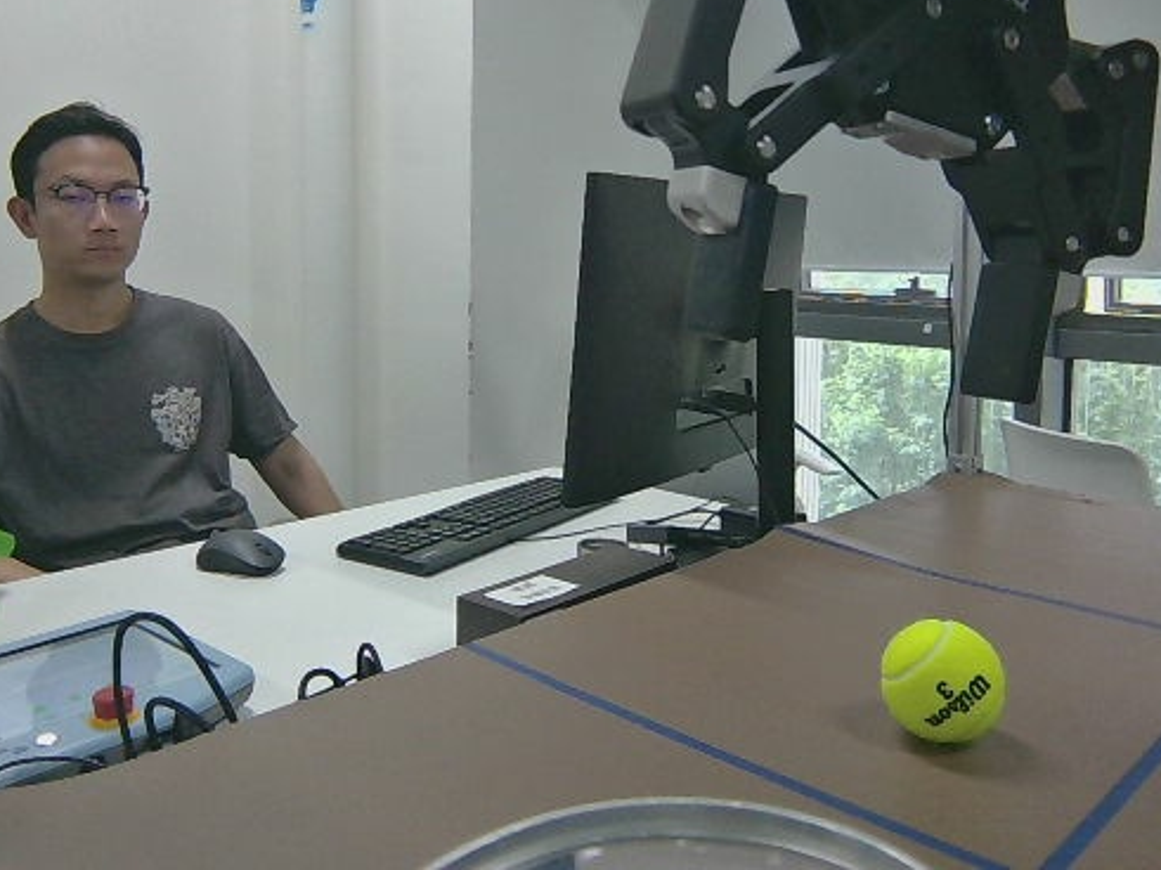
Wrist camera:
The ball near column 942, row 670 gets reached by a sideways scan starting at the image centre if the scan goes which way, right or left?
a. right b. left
a
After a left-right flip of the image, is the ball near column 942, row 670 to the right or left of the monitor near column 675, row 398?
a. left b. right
a
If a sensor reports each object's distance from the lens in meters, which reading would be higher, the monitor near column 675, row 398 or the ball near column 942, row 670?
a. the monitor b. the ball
a
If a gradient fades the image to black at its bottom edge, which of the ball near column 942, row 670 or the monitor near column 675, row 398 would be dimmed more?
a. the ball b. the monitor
a
